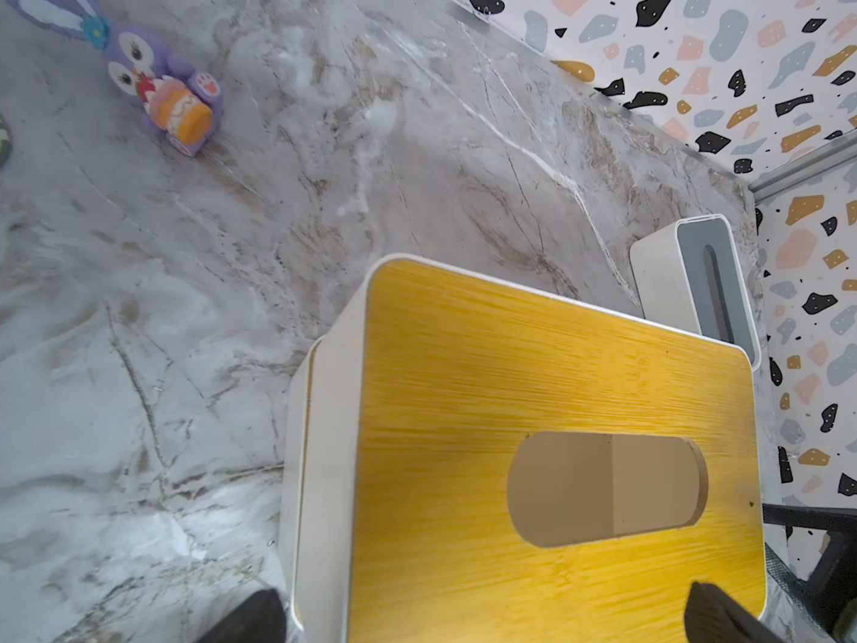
**Question:** how far from the purple bunny toy at pixel (166, 95) are the gripper tips right now
**Answer:** 28.9 cm

